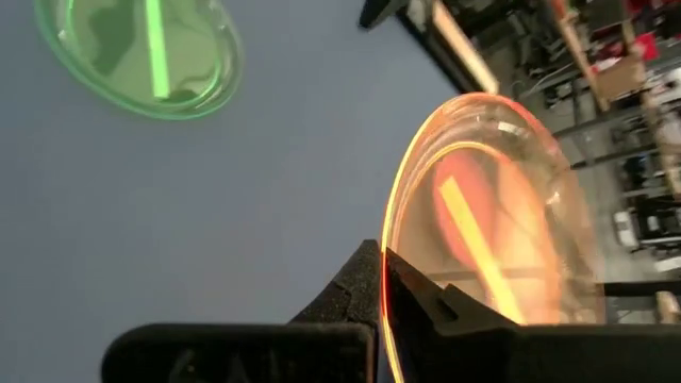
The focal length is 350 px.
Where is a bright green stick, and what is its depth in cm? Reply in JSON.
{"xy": [154, 16], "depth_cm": 31.1}
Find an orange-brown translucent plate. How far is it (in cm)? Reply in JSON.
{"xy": [487, 228], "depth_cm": 16.5}
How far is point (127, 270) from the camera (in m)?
0.256
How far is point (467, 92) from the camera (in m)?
0.702
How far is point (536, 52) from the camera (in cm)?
341.9
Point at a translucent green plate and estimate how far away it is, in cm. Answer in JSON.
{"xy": [152, 51], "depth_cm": 30.2}
